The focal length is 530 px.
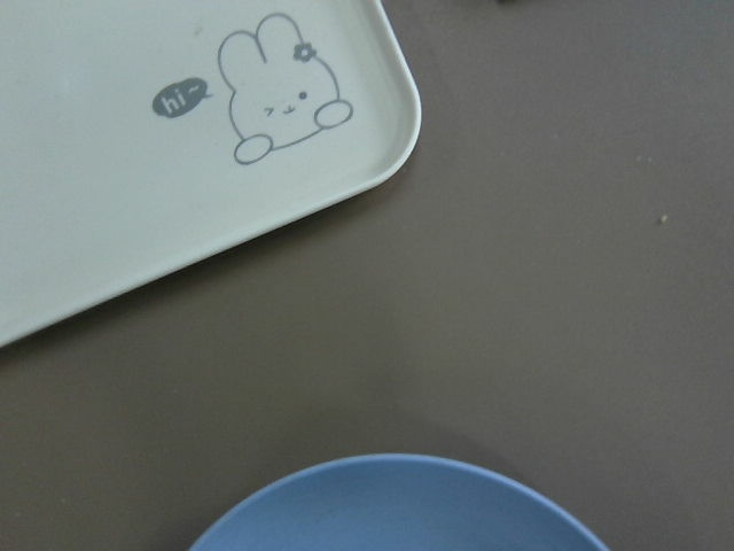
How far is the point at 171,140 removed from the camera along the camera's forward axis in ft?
0.84

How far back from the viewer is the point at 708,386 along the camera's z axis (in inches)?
9.11

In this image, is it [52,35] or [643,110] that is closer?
[643,110]

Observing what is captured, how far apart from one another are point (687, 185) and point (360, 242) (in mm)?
150

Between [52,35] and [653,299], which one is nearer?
[653,299]

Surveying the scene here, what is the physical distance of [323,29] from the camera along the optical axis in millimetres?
253

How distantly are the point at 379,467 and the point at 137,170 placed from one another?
178mm

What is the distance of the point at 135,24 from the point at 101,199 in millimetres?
88

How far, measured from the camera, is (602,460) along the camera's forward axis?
0.763ft

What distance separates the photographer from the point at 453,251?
0.24 metres

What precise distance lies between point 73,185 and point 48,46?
0.07 m

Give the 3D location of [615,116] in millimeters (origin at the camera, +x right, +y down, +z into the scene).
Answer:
(113, -72, 242)

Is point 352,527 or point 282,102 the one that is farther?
point 282,102

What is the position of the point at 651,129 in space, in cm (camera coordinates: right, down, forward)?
(12.9, -6.6, 24.1)

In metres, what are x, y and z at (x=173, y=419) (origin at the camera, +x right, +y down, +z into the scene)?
(-0.091, 0.068, 0.248)

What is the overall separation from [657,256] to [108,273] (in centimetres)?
25.3

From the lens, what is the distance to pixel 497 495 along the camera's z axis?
218mm

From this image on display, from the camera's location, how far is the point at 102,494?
248 millimetres

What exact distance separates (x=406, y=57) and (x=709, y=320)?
181mm

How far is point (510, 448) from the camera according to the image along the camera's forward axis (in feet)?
0.77

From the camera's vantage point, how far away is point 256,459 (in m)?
0.24
